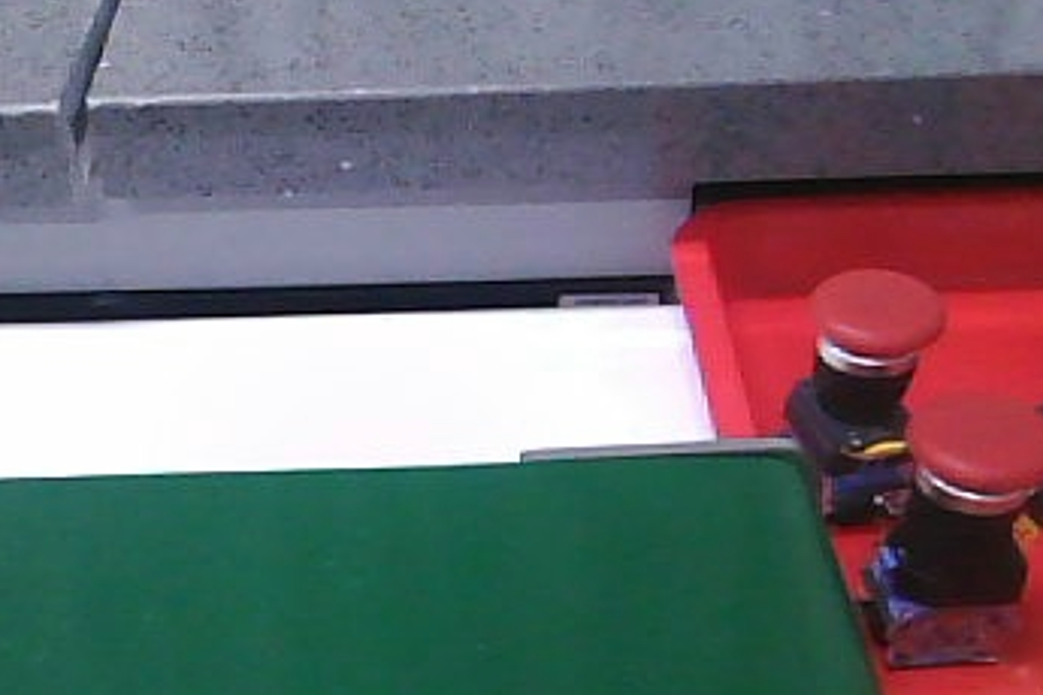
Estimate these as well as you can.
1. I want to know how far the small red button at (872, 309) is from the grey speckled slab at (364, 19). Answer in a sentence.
The Euclidean distance from the small red button at (872, 309) to the grey speckled slab at (364, 19) measures 22.8 centimeters.
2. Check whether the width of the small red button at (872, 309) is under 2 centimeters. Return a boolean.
false
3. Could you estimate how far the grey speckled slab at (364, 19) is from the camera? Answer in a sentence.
The estimated depth of the grey speckled slab at (364, 19) from the camera is 55.6 centimeters.
